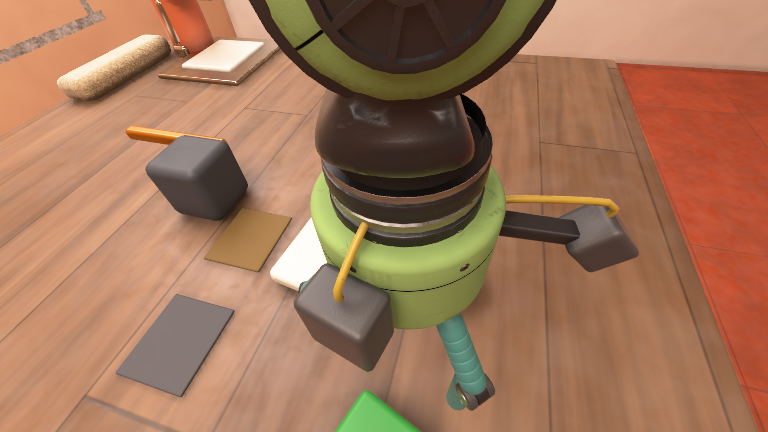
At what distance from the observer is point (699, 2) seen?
6.650 ft

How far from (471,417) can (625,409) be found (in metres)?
0.13

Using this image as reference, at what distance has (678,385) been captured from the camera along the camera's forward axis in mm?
290

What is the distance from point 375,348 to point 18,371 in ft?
1.43

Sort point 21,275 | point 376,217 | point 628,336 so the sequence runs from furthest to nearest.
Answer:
point 21,275, point 628,336, point 376,217

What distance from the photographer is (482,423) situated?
279mm

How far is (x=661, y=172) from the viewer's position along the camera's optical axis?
160.3cm

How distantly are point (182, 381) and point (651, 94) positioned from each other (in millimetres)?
2760

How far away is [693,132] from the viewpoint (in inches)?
70.74

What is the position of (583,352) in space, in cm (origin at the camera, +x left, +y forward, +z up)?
(-19.2, 31.3, -13.2)

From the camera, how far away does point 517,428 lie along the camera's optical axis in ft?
0.90

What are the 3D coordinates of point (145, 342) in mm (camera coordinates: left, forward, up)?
(249, 339, -132)

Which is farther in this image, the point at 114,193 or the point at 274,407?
the point at 114,193

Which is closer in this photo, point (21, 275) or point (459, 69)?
point (459, 69)

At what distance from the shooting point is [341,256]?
0.12 m

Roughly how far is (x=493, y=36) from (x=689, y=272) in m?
0.45

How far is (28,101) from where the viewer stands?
174.5 cm

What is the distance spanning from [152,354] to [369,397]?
23.4 cm

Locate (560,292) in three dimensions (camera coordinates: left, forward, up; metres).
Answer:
(-0.193, 0.355, -0.084)

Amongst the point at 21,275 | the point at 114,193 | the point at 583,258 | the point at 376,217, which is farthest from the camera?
the point at 114,193

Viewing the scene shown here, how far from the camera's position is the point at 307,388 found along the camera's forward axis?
12.01 inches

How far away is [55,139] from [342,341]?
2.668 ft

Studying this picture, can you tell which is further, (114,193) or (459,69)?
(114,193)
